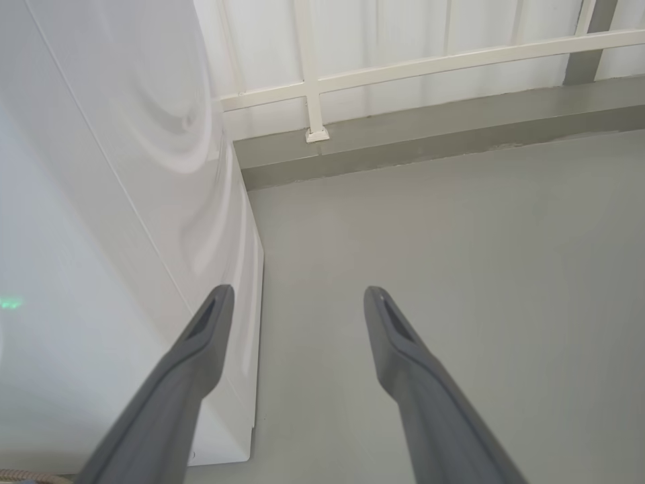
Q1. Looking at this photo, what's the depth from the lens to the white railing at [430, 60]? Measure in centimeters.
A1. 102 cm, roughly.

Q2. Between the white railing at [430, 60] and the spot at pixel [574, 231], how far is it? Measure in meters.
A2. I'd say 0.63 m.

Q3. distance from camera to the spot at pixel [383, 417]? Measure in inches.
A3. Its depth is about 17 in.

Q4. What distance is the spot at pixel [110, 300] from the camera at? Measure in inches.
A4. That's 8 in.

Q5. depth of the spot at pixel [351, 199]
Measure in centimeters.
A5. Roughly 92 cm from the viewpoint.

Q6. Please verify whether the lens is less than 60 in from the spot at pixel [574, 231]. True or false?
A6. true

